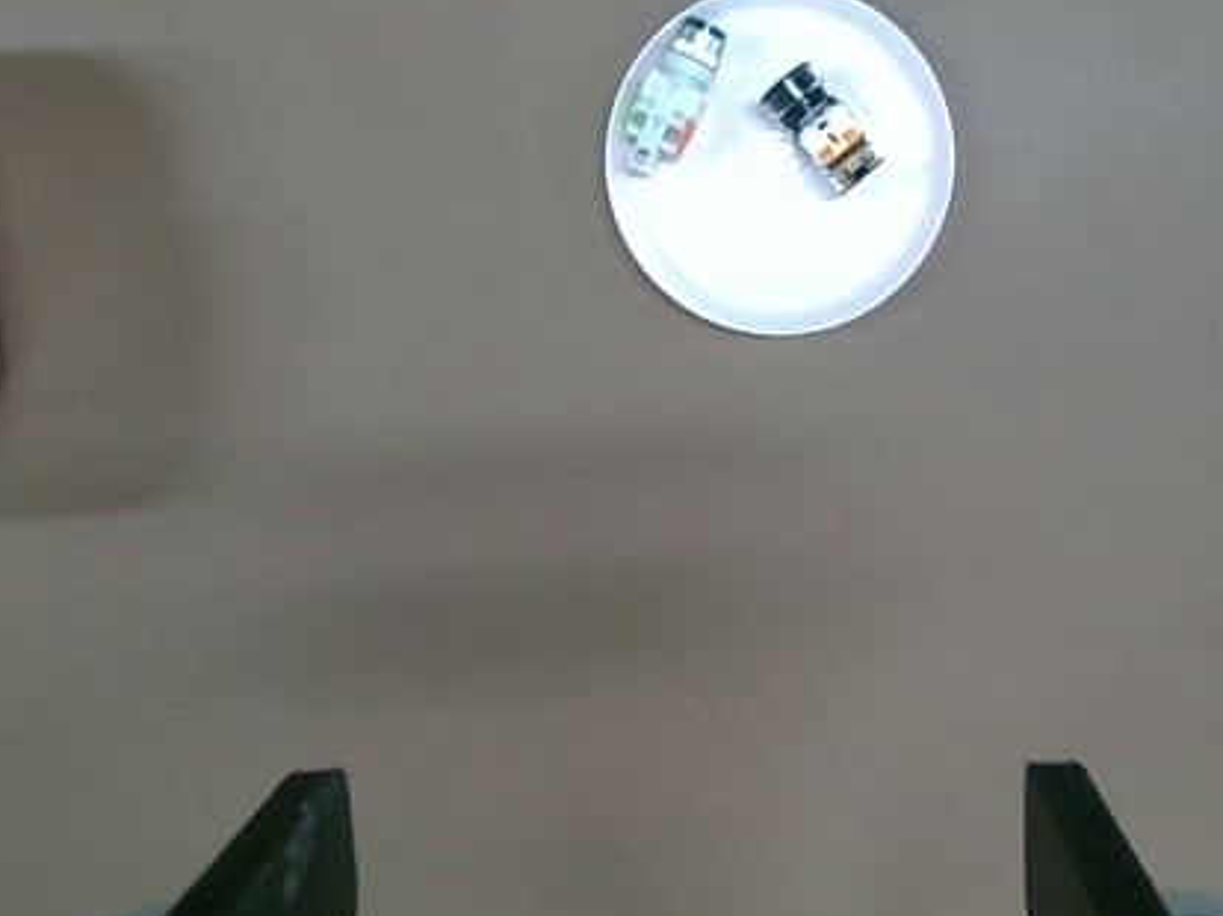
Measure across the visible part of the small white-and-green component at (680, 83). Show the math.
Real size: about 8.5 cm
Edges: (638, 169), (711, 23)
Size in pixels = sqrt((711 - 638)^2 + (169 - 23)^2) = 163 px
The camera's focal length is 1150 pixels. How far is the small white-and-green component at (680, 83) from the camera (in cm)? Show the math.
Distance = focal length * real size / size in pixels = 1150 * 8.5 / 163 = 60.0 cm
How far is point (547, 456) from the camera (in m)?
0.65
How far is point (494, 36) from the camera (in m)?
0.62
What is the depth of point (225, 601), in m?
0.66
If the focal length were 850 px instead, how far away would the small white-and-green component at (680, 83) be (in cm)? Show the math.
Distance = focal length * real size / size in pixels = 850 * 8.5 / 163 = 44.3 cm
